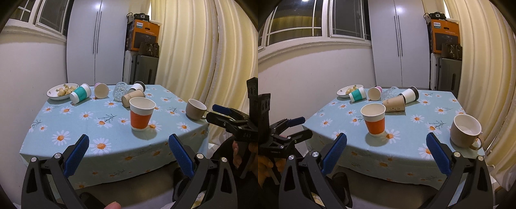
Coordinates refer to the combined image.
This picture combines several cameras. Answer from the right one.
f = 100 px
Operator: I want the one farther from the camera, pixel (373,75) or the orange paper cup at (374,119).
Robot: pixel (373,75)
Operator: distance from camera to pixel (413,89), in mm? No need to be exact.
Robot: 467 millimeters
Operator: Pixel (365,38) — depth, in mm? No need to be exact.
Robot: 1378 millimeters
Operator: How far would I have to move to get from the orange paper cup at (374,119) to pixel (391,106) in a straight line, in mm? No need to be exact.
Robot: 150 millimeters
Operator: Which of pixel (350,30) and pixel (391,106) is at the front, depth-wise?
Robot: pixel (391,106)
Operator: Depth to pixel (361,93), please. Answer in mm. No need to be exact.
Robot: 543 millimeters
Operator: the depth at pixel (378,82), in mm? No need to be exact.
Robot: 1890 millimeters
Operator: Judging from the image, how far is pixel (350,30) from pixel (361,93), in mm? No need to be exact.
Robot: 1178 millimeters
